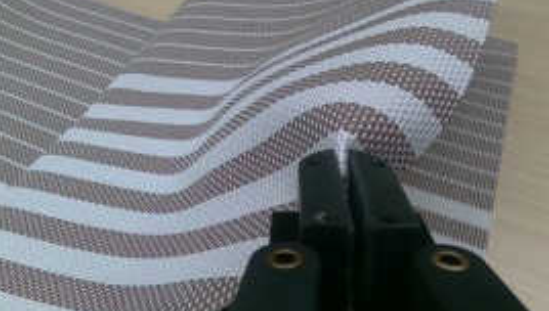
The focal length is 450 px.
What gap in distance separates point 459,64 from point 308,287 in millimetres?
117

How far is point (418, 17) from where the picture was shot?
171 mm

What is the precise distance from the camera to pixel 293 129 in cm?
15.7

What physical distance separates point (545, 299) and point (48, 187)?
0.239m

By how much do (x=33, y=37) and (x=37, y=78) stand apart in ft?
0.146

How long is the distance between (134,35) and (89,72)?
4.4cm

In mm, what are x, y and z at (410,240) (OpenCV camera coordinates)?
(22, 14, 71)

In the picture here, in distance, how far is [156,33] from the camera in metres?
0.310

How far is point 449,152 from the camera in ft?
0.790

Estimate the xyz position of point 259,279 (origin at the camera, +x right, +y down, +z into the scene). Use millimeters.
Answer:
(-2, 18, 65)

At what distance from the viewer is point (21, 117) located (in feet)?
0.866

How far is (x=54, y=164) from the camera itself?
237 millimetres

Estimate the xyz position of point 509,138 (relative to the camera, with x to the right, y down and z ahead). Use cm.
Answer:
(13.5, -1.0, 24.8)

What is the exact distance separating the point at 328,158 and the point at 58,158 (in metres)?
0.182

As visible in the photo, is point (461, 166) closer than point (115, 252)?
No

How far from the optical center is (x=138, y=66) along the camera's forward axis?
0.940ft

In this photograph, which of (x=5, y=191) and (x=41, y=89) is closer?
(x=5, y=191)

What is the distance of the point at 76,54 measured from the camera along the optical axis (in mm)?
299

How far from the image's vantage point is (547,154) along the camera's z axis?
0.240 metres

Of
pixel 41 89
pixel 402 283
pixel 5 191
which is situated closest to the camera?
pixel 402 283

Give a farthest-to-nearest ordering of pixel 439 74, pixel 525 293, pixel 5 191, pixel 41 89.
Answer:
pixel 41 89 → pixel 5 191 → pixel 525 293 → pixel 439 74

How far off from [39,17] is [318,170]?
0.305m

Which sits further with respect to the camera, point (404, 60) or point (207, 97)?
point (207, 97)
